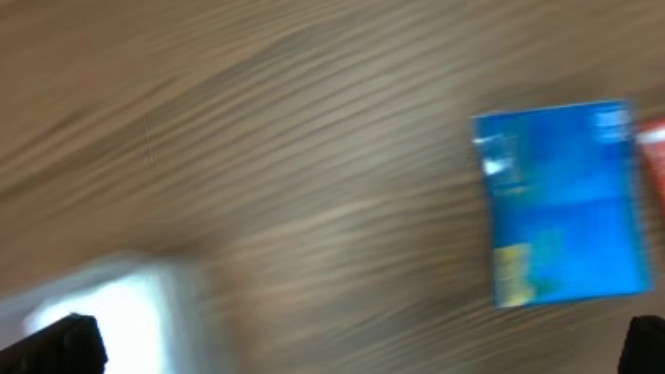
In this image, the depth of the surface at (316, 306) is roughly fourteen inches.
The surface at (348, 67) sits fourteen inches from the camera.
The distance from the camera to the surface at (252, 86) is fourteen inches.
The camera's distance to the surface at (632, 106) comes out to thirteen inches.
